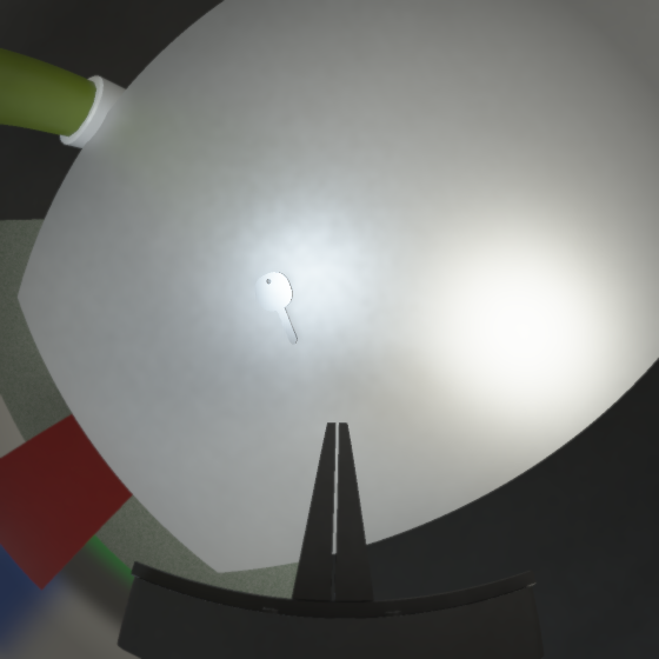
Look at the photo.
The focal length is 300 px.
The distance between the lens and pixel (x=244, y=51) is 0.17 m.
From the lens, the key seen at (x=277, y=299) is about 0.21 m away.
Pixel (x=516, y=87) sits 0.14 m from the camera.
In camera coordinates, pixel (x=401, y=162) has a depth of 0.18 m.
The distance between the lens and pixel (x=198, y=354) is 0.24 m.
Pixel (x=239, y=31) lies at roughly 0.16 m from the camera.
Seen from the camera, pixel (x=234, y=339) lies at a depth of 0.23 m.
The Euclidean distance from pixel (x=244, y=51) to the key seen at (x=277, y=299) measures 0.23 m.
